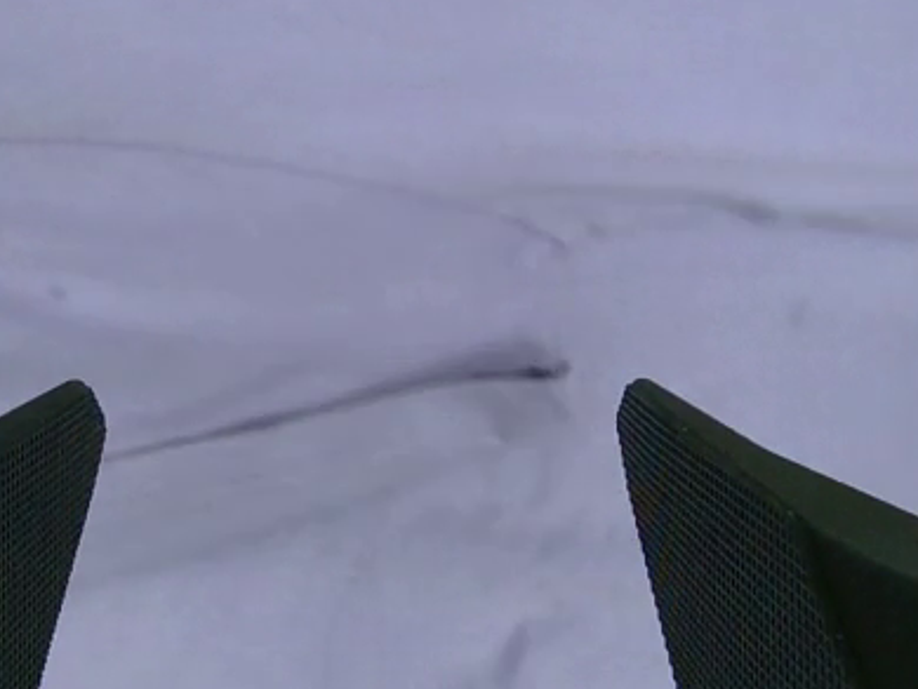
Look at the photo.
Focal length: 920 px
How far from the tips of my gripper is the lavender cloth located at <780, 156>? 8.8 inches.
